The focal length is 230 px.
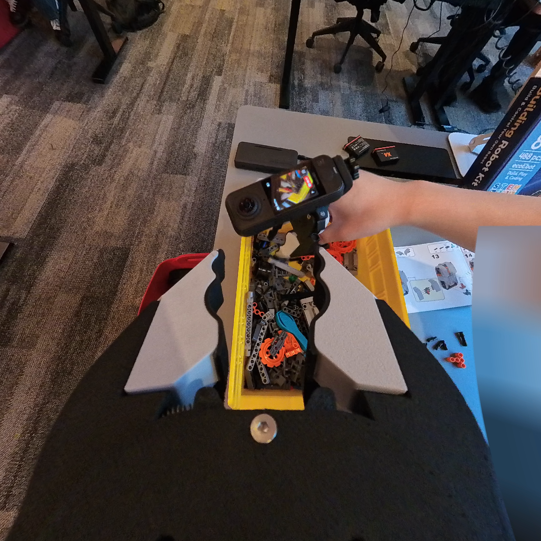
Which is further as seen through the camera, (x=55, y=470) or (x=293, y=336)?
(x=293, y=336)

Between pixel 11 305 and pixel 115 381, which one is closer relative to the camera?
pixel 115 381

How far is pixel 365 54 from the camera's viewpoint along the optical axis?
80.14 inches

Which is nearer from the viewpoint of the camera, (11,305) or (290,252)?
(290,252)

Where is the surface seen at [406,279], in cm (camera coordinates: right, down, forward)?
(24.9, 1.7, 41.7)

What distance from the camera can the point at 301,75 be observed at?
1.826m

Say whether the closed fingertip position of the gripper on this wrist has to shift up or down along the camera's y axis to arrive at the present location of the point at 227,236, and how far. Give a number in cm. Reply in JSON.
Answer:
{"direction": "up", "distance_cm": 4.8}

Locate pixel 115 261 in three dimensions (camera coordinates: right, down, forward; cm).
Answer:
(-76.2, -4.4, 111.3)

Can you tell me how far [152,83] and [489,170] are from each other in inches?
82.68

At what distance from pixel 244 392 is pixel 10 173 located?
71.50 inches

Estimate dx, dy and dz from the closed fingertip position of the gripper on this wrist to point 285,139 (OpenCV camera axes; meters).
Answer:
(0.035, -0.290, 0.375)

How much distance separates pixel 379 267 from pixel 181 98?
1.918 m

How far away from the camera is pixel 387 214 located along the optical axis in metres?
0.252

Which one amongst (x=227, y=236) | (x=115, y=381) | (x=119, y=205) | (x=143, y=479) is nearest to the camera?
(x=143, y=479)

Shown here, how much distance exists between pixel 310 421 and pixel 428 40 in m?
3.164

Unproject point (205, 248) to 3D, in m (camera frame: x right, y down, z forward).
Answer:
(-0.339, -0.115, 1.185)

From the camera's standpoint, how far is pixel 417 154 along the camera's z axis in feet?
1.805

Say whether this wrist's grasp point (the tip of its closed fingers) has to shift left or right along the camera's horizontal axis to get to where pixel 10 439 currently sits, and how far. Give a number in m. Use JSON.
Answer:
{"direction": "left", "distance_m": 0.943}

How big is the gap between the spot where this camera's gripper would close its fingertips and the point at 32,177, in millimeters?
1772

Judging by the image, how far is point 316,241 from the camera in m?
0.265

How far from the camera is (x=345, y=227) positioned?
272 millimetres

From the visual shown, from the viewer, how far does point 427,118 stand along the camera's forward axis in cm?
177.2

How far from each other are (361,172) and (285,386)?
0.293m

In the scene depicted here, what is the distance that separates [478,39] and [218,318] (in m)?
2.390

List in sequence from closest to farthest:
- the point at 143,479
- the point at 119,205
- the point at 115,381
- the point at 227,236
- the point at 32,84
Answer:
the point at 143,479 → the point at 115,381 → the point at 227,236 → the point at 119,205 → the point at 32,84

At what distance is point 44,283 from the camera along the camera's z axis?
1.041 metres

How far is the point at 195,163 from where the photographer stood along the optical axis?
4.577 feet
